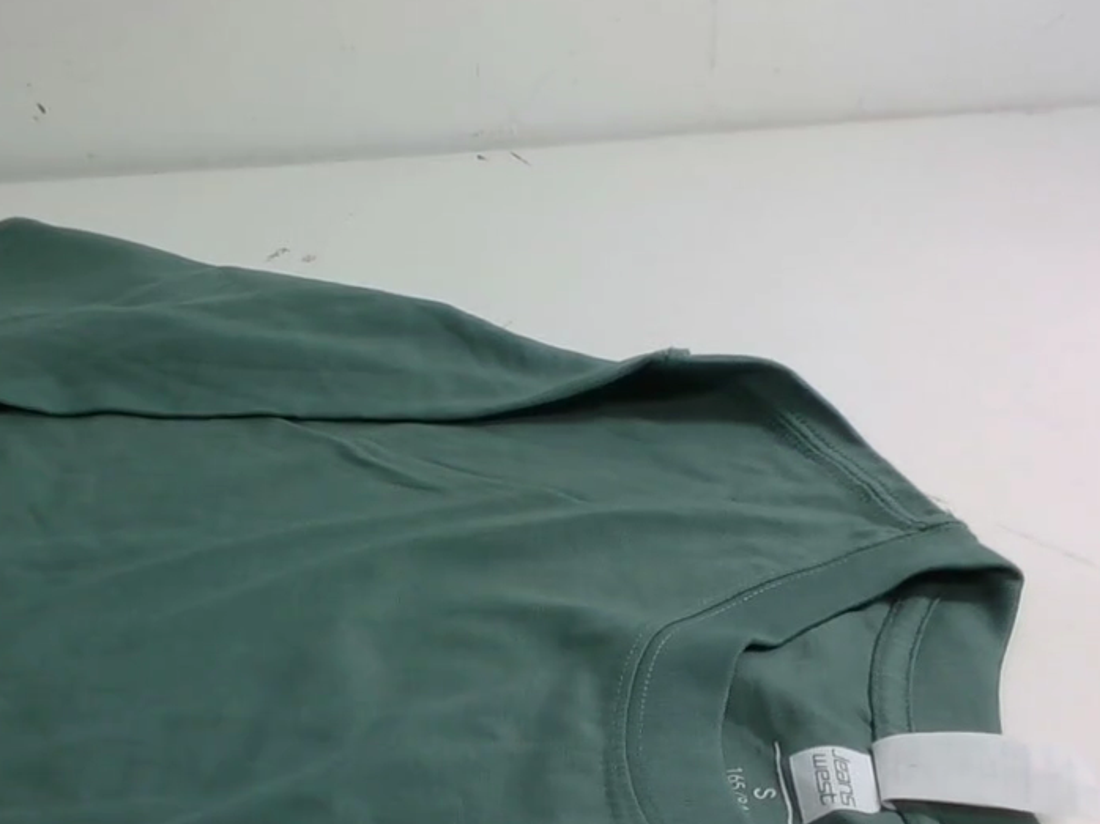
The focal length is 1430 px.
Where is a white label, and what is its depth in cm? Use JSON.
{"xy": [831, 769], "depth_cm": 31.1}
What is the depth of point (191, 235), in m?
0.660
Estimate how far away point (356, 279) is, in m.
0.599
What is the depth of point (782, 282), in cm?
57.2
